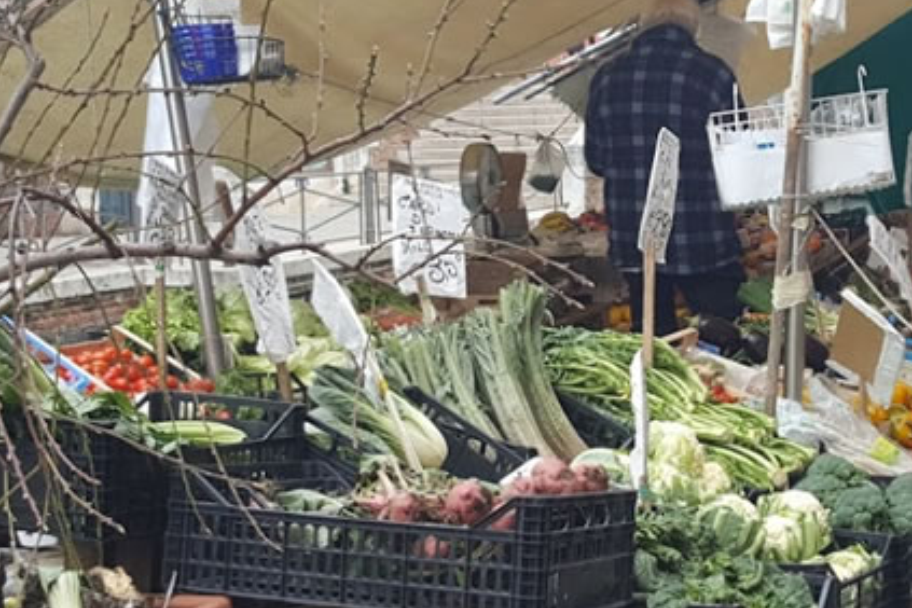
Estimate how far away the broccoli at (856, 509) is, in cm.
449.2
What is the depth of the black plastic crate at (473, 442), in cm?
461.7
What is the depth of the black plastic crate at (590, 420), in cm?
538.1
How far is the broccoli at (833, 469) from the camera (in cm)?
485.5
